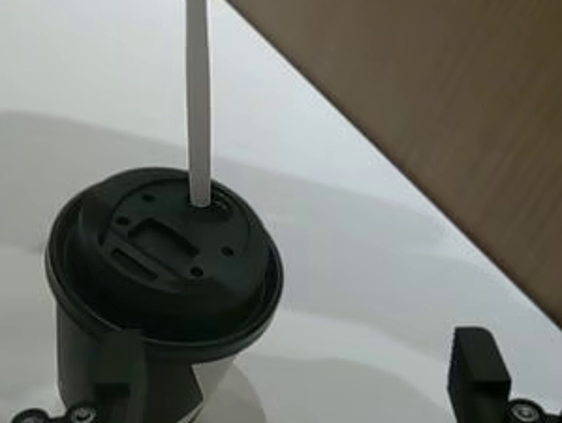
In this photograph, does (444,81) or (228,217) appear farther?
(444,81)

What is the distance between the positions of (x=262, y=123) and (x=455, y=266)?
6.55 inches

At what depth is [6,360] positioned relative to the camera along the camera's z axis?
32.5 cm

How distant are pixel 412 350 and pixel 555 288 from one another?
0.115m

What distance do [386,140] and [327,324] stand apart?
18.9 centimetres

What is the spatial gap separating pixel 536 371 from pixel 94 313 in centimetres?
28.4

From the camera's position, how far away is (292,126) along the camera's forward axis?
0.536m

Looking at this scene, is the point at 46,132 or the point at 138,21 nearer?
the point at 46,132

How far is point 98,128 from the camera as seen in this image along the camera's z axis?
18.06 inches

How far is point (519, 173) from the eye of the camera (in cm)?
46.6

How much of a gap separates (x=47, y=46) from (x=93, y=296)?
0.313 metres

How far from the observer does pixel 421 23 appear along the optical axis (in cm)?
49.8

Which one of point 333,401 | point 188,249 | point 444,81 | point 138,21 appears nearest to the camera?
point 188,249

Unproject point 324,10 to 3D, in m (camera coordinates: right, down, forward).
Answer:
(0.033, -0.155, 0.568)

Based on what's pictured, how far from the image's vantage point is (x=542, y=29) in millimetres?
431

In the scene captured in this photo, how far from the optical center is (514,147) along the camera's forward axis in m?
0.465

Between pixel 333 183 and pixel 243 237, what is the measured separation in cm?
23.4

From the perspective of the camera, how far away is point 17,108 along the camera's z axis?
0.448 m

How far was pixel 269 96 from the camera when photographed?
557 mm

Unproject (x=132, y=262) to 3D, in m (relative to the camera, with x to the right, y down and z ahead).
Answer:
(-0.050, 0.017, 0.245)

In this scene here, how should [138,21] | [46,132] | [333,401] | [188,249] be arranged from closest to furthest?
[188,249] → [333,401] → [46,132] → [138,21]

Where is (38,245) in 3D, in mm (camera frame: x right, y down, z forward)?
(-125, 17, 377)

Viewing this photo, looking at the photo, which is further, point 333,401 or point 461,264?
point 461,264
